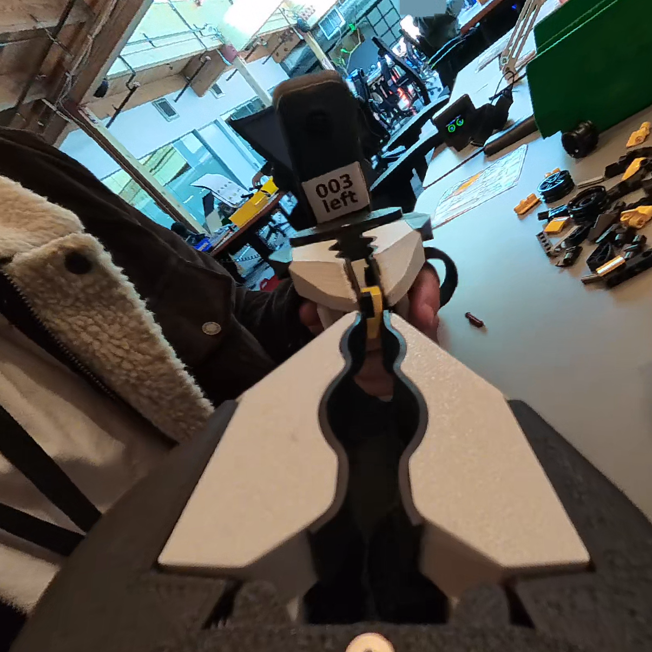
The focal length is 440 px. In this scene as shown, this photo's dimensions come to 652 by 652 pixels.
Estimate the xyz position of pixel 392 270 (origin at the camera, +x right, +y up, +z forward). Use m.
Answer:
(0.028, 0.021, 0.172)

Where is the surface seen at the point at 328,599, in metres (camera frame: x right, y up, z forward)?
(0.003, -0.140, 0.212)

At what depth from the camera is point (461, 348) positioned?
0.34 metres

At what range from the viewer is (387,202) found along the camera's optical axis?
1.01 m

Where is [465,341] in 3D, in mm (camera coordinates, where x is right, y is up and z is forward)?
(115, -14, 338)

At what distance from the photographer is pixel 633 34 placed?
38.3 cm

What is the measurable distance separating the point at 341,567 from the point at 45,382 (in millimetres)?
219

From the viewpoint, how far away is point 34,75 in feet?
17.60

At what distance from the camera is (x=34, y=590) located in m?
0.23

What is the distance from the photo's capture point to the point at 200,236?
486.8 centimetres

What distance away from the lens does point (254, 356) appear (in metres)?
0.41

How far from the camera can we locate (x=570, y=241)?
32.5 cm

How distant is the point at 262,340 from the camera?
438mm
